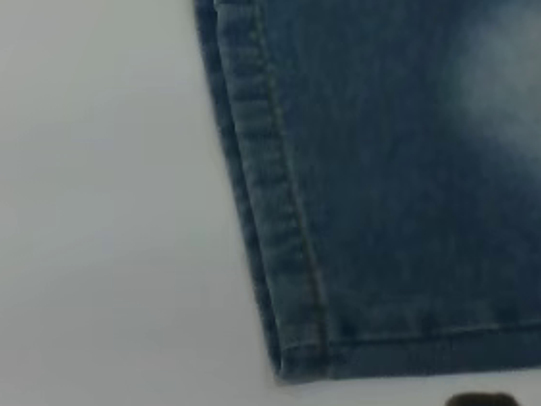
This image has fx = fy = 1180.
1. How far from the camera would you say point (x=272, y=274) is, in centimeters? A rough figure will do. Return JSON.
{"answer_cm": 43}
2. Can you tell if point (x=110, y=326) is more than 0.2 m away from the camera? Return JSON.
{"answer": true}
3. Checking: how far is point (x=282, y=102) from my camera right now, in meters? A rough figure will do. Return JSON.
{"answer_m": 0.47}
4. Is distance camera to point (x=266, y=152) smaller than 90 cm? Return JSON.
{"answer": true}
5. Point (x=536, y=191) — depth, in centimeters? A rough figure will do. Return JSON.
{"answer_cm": 45}
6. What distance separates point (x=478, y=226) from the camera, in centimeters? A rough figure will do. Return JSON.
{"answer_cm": 44}
